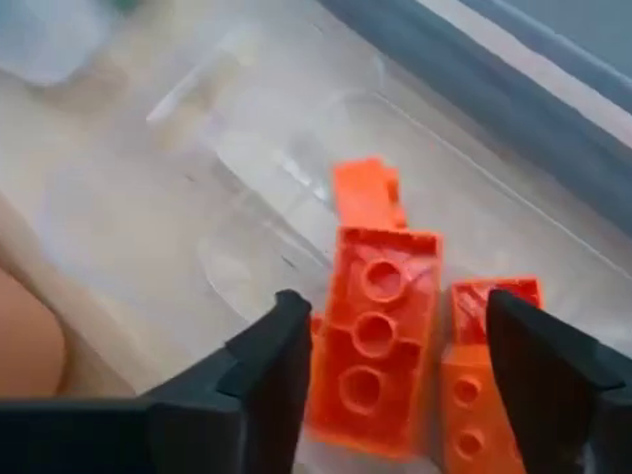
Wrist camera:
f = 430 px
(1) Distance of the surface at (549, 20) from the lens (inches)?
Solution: about 7.9 inches
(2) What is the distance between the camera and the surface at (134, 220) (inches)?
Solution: about 8.6 inches
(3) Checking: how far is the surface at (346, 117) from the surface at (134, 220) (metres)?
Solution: about 0.117 metres
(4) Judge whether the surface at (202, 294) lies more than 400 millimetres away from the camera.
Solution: no
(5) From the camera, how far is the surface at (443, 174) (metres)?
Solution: about 0.192 metres
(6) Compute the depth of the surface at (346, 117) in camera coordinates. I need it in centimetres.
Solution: about 20.9 centimetres
